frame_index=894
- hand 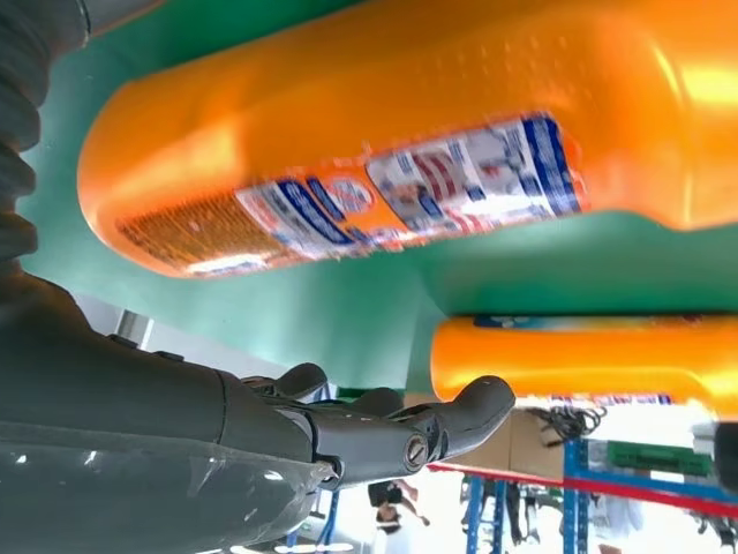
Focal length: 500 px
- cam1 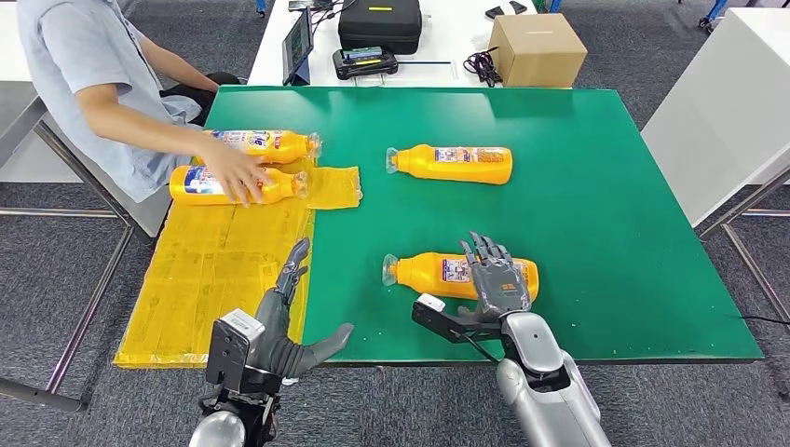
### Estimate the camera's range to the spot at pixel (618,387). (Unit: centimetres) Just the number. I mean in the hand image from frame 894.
34.1

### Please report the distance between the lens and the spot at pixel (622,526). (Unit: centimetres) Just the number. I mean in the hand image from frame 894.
220.0

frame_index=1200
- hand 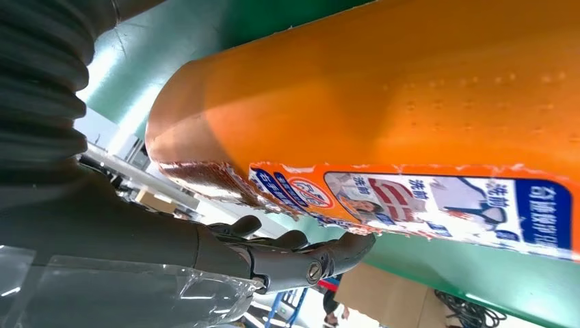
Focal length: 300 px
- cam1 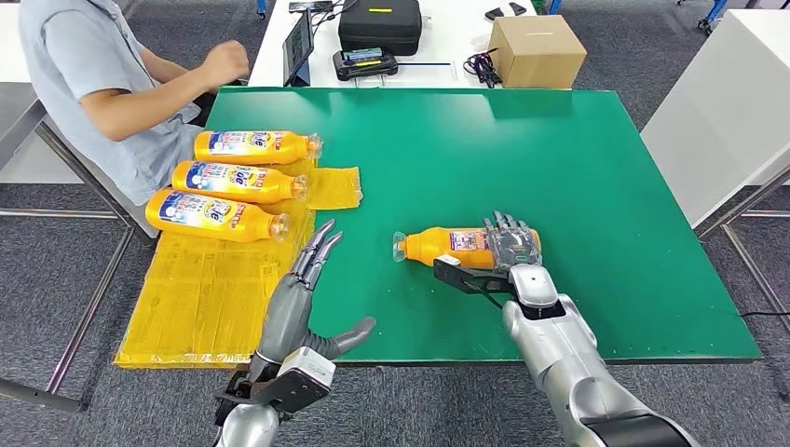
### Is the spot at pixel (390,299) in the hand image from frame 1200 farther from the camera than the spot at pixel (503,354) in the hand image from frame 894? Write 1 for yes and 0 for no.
1

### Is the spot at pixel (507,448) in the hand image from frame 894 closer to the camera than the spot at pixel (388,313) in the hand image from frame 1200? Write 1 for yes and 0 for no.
0

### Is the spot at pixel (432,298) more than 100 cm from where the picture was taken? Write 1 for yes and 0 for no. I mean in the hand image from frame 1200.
0

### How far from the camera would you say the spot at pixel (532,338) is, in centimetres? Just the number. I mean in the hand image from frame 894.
37.1

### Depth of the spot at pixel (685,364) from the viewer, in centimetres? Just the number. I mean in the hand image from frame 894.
31.7

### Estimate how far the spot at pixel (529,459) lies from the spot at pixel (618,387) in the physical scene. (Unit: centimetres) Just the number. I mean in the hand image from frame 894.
45.7

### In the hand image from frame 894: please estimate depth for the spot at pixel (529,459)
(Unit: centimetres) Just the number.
74.6

